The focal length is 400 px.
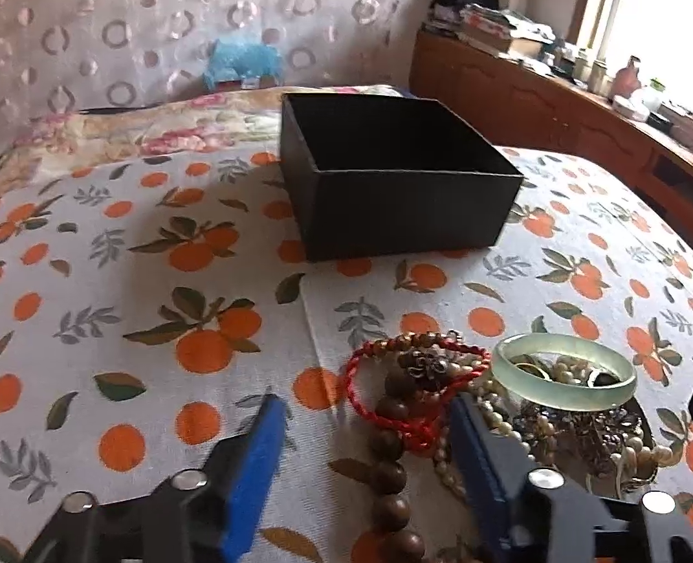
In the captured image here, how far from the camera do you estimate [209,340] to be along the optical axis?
0.175 m

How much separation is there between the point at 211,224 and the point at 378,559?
8.04 inches

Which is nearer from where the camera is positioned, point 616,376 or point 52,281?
point 616,376

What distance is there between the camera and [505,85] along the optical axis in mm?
1501

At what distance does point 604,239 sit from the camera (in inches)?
11.46

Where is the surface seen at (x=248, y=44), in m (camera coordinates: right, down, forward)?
(-0.500, -1.186, 1.702)

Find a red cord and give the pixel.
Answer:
[415,381]

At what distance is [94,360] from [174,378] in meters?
0.044

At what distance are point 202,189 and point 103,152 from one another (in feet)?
3.058

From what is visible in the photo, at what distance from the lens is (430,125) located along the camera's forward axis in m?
0.301

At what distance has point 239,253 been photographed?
0.220 meters

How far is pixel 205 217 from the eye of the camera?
241 millimetres

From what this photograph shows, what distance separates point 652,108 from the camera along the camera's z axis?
114.7cm

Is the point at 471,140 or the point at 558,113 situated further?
the point at 558,113

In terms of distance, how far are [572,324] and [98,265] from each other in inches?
11.13

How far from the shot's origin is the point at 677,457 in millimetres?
145

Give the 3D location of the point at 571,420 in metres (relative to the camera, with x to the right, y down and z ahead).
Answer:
(0.091, 0.056, 0.136)

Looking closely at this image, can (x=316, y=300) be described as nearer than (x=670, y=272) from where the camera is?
Yes
